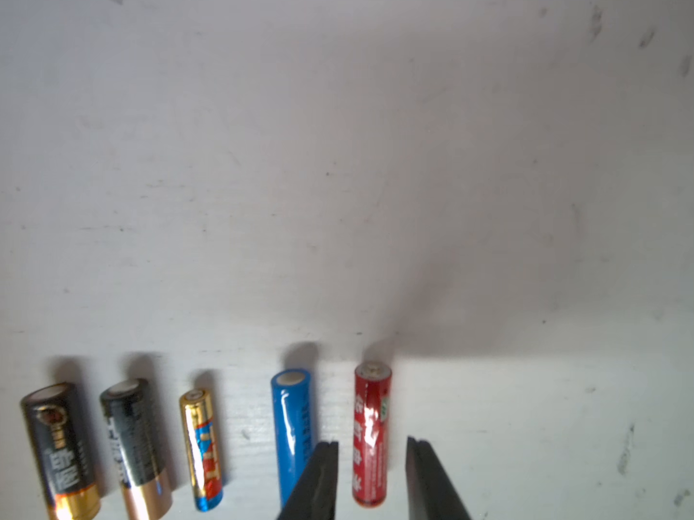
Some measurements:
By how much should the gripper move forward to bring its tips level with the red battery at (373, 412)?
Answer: 1.6 cm along the approach axis.
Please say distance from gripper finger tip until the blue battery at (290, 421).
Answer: Roughly 3.0 cm.
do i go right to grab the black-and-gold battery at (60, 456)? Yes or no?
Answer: No
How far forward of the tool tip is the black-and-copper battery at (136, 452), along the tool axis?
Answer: About 1.1 cm.
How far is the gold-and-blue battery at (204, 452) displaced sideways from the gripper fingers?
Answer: 5.9 cm to the left, more or less.
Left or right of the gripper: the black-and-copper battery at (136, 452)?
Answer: Left.
